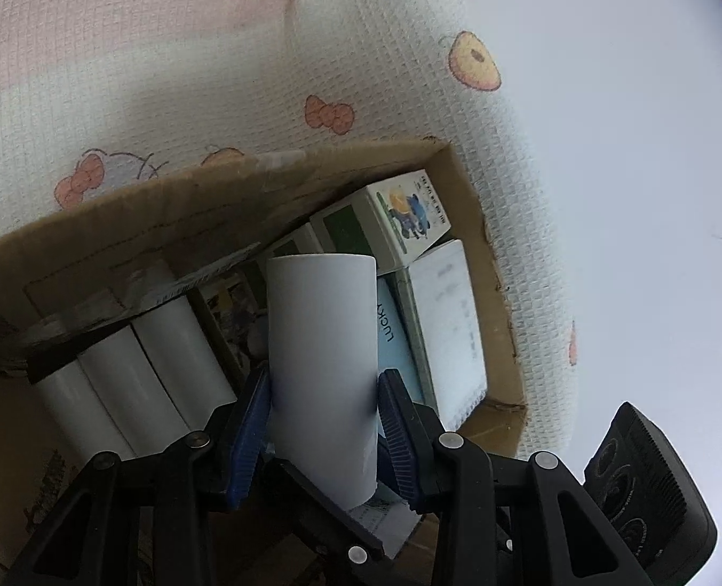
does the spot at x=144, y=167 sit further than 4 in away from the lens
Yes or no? yes
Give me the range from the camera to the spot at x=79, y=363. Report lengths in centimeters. Close to 13 cm.
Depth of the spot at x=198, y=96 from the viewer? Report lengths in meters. The depth is 0.25 m.
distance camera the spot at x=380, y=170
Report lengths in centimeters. Maybe 17 cm.
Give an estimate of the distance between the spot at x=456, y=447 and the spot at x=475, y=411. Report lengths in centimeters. Best guess: 22 cm.
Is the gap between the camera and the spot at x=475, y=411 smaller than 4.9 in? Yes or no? no
